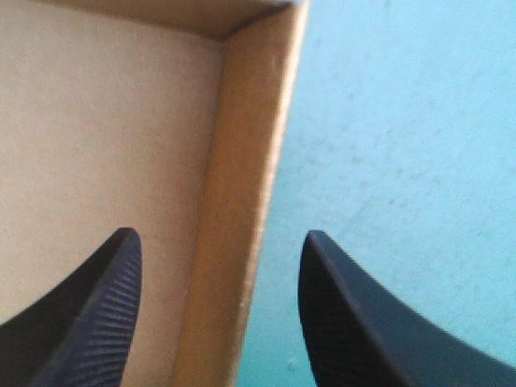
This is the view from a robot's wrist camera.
Please say whether the box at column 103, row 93 lies to the right of the robot's hand.
no
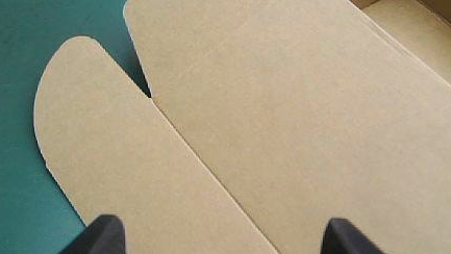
Please say whether the box at column 391, row 112 lies to the right of the robot's hand.
yes
